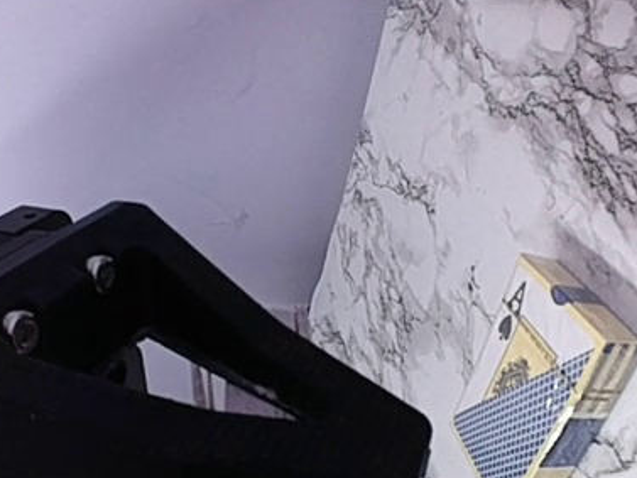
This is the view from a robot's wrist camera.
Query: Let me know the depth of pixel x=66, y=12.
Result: ~44.9 cm
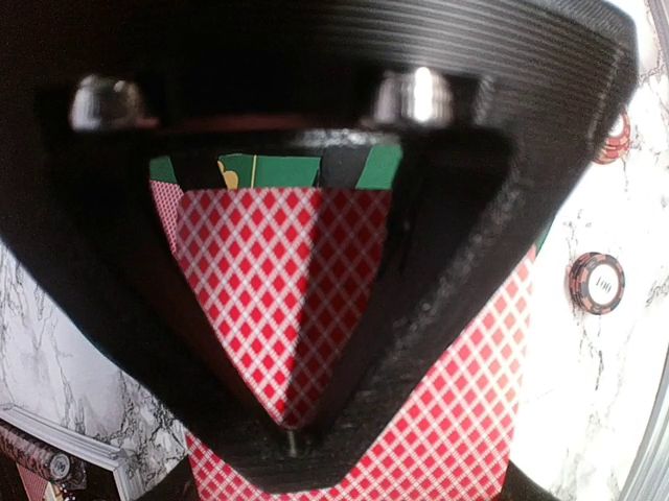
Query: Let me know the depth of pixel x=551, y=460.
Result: ~20.0 cm
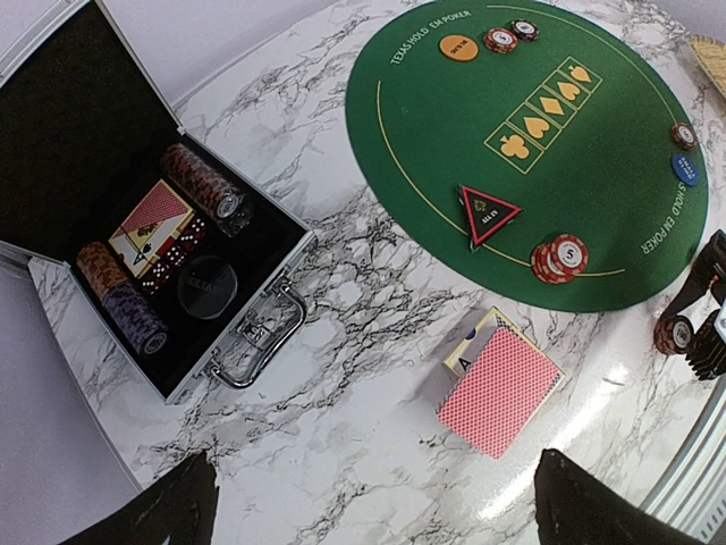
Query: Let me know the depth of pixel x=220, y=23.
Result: ~38.4 cm
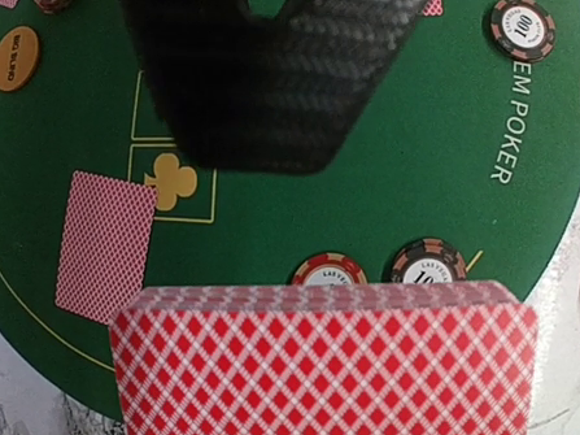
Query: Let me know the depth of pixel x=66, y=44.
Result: ~25.6 cm
